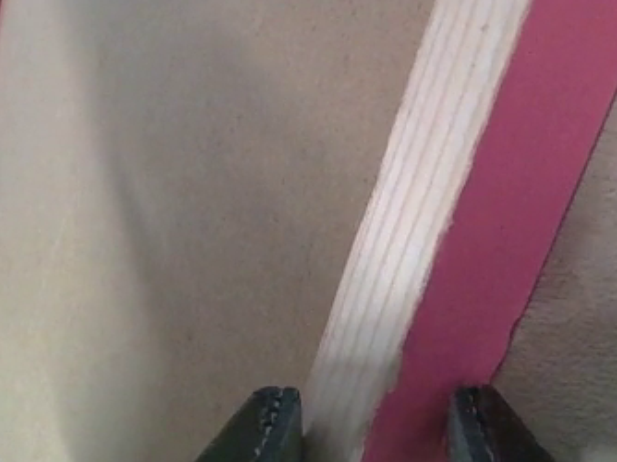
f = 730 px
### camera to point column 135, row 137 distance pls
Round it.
Around 21 cm.

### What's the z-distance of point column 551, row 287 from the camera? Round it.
Around 9 cm.

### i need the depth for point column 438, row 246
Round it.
Around 8 cm.

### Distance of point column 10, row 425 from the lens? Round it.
Around 31 cm.

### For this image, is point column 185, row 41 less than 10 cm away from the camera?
No.

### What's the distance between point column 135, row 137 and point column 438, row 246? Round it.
Around 14 cm.

